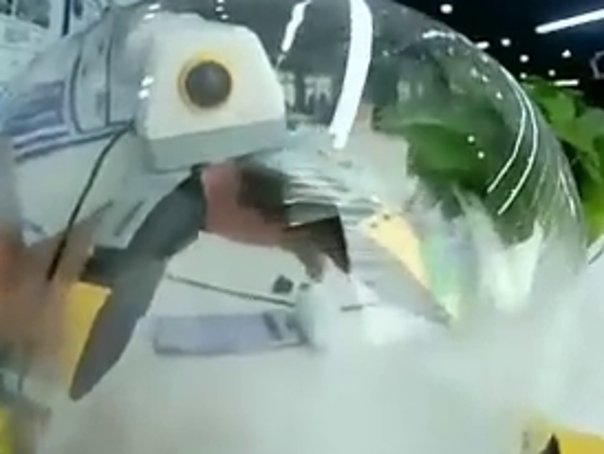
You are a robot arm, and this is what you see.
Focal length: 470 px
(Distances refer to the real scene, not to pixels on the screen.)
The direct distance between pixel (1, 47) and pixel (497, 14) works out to 16.4 feet.
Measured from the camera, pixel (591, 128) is 1.4 feet away.
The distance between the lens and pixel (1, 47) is 6.3 feet.
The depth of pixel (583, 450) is 0.3 feet.
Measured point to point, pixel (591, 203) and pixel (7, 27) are 8.6 feet apart.
